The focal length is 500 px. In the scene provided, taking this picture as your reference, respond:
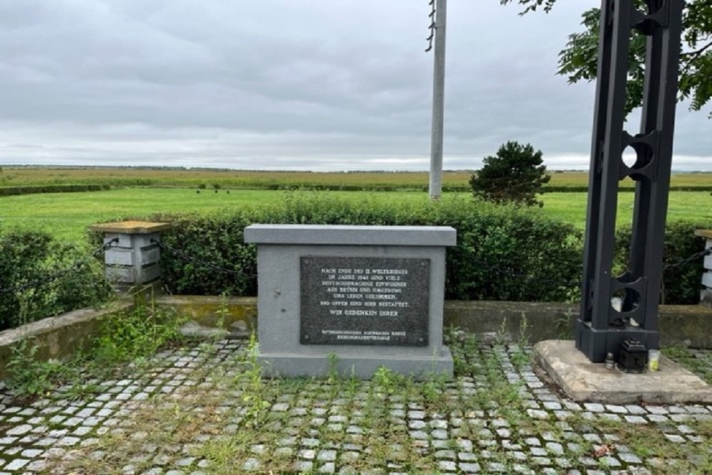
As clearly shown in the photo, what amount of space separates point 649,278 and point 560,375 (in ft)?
3.79

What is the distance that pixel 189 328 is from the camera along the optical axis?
5762mm

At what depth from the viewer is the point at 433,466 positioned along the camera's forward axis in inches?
123

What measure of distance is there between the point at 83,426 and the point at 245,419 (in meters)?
1.14

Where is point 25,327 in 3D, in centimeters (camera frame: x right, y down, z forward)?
(-297, 81, 454)

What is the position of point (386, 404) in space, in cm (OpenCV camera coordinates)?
(25, 133, 402)

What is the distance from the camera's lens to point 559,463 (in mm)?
3188

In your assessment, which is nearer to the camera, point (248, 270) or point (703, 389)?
point (703, 389)

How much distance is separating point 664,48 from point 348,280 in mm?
3341

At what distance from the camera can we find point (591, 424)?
12.2ft

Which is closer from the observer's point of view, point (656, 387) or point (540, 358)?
point (656, 387)

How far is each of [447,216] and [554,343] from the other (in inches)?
70.4

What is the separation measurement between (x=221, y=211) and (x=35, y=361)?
2.53m

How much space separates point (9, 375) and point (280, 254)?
249 centimetres

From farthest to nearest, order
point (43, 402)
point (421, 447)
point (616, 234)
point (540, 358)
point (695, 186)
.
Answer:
point (695, 186), point (616, 234), point (540, 358), point (43, 402), point (421, 447)

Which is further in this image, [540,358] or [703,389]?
[540,358]

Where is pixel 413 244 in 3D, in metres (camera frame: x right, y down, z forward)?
(0.51, 0.06, 4.52)

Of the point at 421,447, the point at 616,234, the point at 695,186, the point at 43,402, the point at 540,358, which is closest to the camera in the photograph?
the point at 421,447

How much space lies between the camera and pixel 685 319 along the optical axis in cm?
554

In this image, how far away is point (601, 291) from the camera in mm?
4441

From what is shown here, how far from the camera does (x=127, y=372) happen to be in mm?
4637

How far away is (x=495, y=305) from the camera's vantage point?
5.74 metres

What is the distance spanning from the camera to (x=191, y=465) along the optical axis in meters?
3.11
